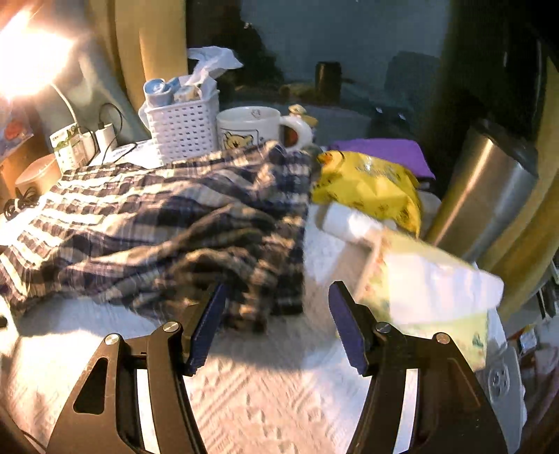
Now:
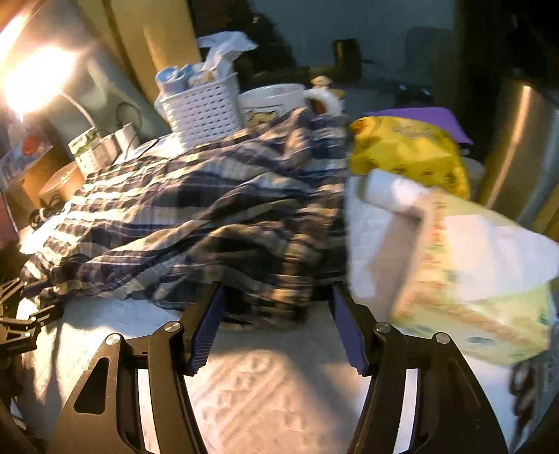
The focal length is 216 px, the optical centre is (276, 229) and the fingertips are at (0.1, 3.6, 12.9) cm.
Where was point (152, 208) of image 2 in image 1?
[134, 225]
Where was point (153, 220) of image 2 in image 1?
[134, 236]
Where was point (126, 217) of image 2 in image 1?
[109, 229]
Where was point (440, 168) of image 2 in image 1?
[395, 204]
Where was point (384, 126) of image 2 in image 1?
[348, 163]
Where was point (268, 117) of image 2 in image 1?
[243, 141]
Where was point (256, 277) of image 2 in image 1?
[224, 295]
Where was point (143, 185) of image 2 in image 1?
[120, 194]
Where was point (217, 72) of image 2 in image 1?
[202, 91]
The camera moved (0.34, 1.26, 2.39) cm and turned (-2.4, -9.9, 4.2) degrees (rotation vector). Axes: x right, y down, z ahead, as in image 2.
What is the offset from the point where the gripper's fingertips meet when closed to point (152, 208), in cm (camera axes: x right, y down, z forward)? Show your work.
Match in image 1: (134, 225)
Lens distortion: too large to triangulate
Estimated depth ≈ 13.7 cm
Right of the camera ≈ -9.0 cm
Down from the camera ≈ -1.5 cm
Offset = (right, down, depth) − fingertips = (-9.0, -1.5, 13.7) − (0.1, 3.6, 12.9) = (-9.1, -5.1, 0.8) cm
Would the fingertips close on that exact spot? no
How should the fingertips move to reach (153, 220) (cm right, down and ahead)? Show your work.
Match in image 1: (134, 236)
Lens distortion: too large to triangulate
Estimated depth ≈ 13.6 cm
Right of the camera ≈ -8.8 cm
Down from the camera ≈ -0.6 cm
Offset = (right, down, depth) − fingertips = (-8.8, -0.6, 13.6) − (0.1, 3.6, 12.9) = (-8.9, -4.2, 0.7) cm
Would the fingertips close on that exact spot? no
